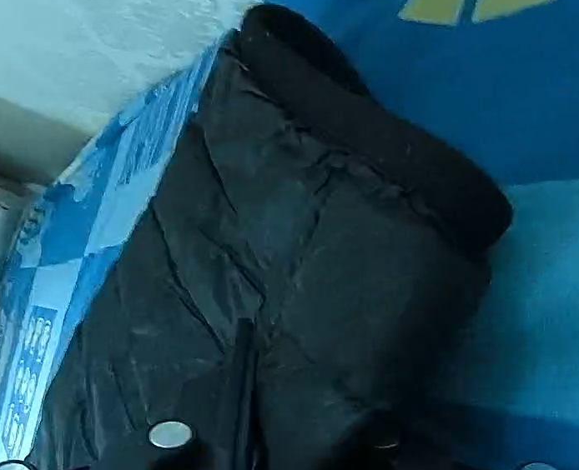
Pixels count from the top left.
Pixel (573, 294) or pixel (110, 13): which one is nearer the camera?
pixel (573, 294)
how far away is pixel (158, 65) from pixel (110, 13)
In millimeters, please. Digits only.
51
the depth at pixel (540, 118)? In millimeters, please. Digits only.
98
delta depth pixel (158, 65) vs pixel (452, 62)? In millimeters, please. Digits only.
195
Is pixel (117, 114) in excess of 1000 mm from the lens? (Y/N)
N
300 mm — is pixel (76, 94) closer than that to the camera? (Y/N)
N
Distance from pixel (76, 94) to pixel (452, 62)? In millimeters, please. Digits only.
355
